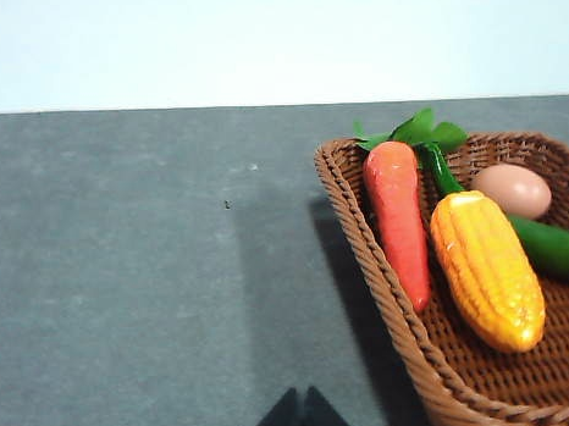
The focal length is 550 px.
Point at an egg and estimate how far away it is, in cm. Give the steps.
Position in the image: (512, 191)
Edges: (486, 167), (546, 211)
Apparent size = sqrt((546 - 486)^2 + (211 - 167)^2) = 74 px
True size: about 5.5 cm
Distance from the camera = focal length * true size / apparent size = 550 * 5.5 / 74 = 40.9 cm
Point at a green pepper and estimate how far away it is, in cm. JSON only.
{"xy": [563, 249], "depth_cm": 34.7}
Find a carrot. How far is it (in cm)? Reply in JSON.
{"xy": [398, 213], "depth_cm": 36.6}
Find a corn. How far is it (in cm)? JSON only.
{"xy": [487, 270], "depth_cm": 29.8}
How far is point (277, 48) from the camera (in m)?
0.687
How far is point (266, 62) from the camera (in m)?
0.696
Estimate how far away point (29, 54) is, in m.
0.648
